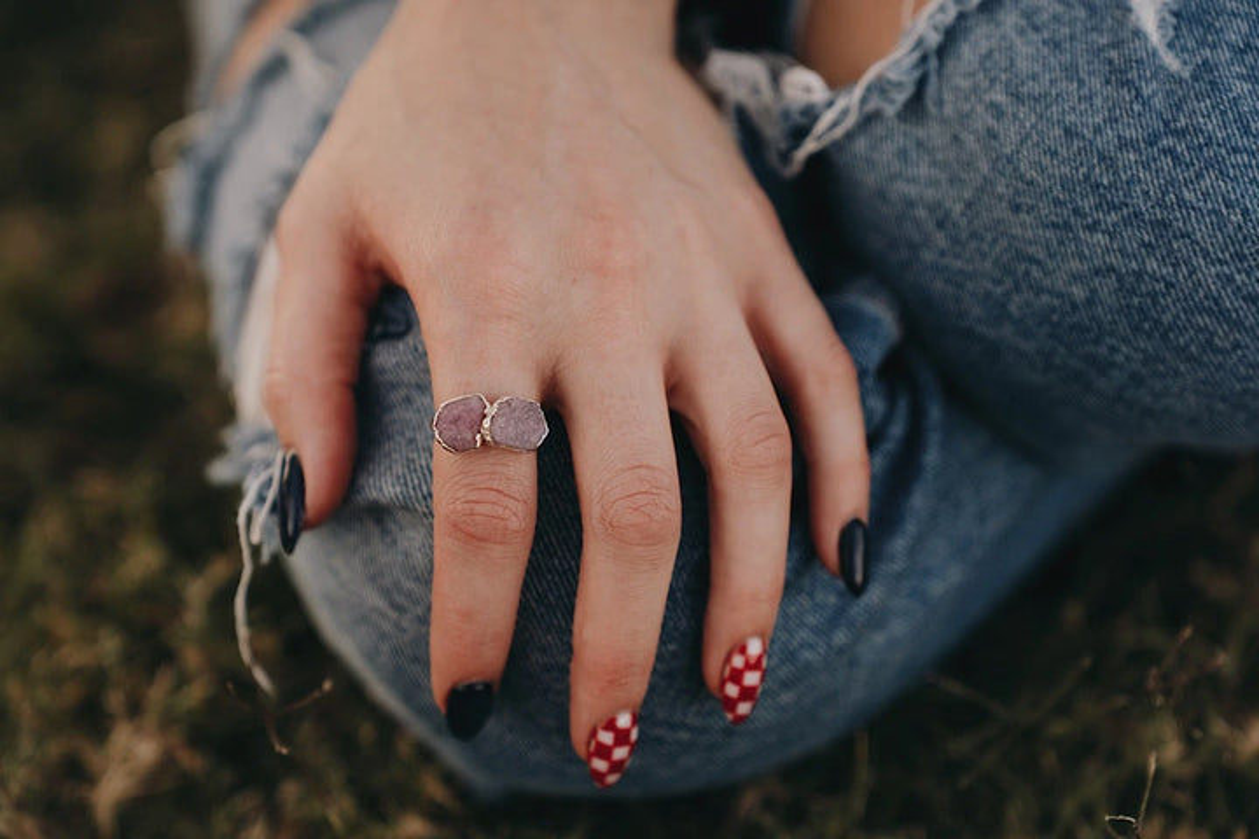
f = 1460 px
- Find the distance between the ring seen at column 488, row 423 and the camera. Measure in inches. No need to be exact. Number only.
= 11
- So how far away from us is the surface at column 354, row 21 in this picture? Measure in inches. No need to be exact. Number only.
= 15
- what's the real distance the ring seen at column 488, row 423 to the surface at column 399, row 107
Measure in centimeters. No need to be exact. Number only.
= 8
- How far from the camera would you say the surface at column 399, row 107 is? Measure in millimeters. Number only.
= 302
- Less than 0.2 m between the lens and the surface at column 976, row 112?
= no
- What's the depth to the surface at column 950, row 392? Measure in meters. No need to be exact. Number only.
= 0.34
